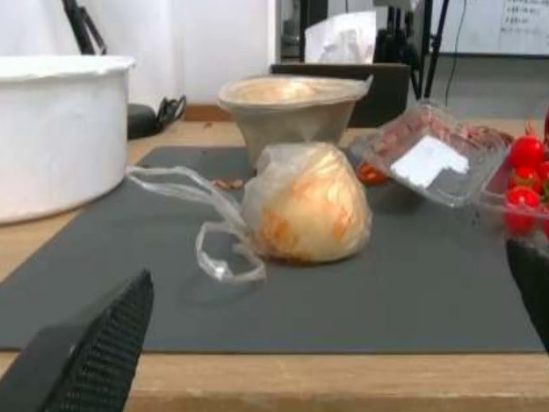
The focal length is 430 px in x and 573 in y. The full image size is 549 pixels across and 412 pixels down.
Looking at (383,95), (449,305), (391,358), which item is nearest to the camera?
(391,358)

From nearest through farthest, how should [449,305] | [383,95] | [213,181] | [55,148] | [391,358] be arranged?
[391,358] < [449,305] < [55,148] < [213,181] < [383,95]

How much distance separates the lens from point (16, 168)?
0.339 meters

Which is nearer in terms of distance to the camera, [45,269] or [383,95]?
[45,269]

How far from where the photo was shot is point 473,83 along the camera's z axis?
266.4 cm

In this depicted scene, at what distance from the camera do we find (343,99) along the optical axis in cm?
43.1

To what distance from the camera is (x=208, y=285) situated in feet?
0.871

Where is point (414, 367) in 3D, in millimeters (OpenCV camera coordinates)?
(66, 57, 196)

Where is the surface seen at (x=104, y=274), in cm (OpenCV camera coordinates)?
(-11.0, 3.4, 27.9)

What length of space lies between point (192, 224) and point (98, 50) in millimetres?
414

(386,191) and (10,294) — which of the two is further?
(386,191)

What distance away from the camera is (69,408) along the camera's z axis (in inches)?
3.07

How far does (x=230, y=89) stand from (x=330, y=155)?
22.8 cm

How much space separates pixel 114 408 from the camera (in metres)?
0.095

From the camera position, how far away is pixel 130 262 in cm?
29.3

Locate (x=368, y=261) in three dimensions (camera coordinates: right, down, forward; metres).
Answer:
(0.064, 0.029, 0.288)

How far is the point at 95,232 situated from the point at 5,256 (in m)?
0.060

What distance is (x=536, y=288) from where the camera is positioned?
0.333 feet

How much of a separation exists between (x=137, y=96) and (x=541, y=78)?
2.701 m

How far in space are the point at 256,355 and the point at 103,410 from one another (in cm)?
12.1

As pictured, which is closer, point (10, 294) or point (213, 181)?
point (10, 294)

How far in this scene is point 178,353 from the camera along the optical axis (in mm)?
209

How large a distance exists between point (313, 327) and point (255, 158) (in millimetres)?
252
